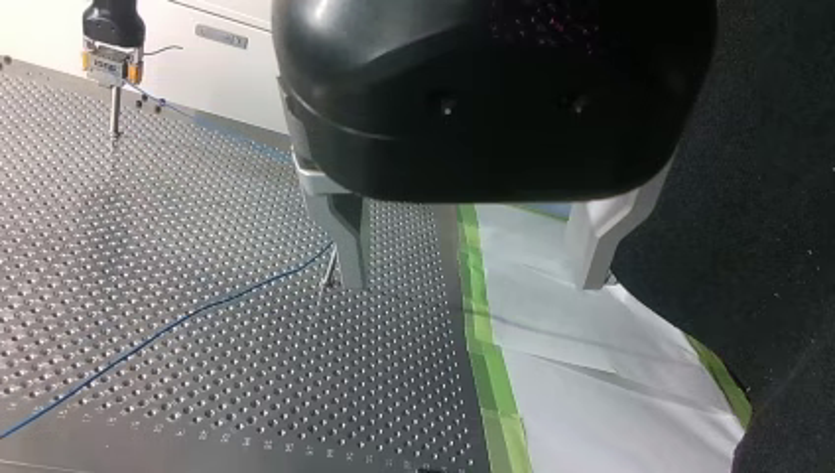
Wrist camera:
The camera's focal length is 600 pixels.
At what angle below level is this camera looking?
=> roughly 31 deg
